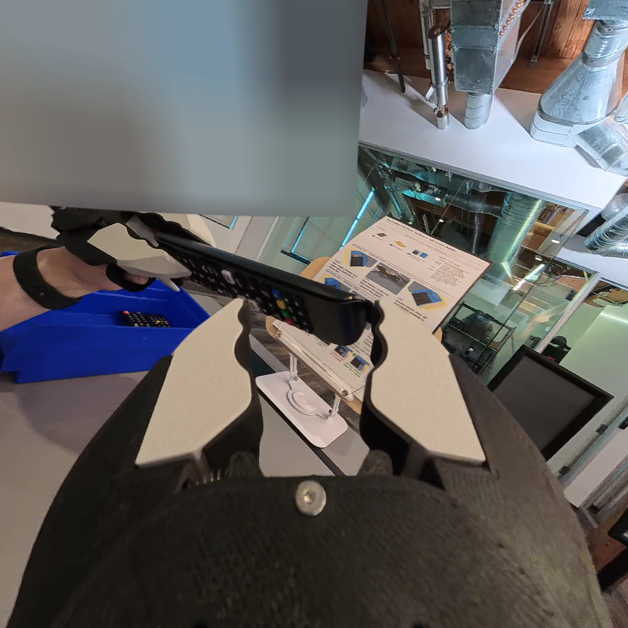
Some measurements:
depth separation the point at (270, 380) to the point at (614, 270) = 223 centimetres
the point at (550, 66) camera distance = 226 centimetres
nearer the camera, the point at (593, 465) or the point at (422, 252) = the point at (422, 252)
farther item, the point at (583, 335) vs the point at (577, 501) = the point at (583, 335)
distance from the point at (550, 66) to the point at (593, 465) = 402 centimetres
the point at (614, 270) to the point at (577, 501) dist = 262 centimetres
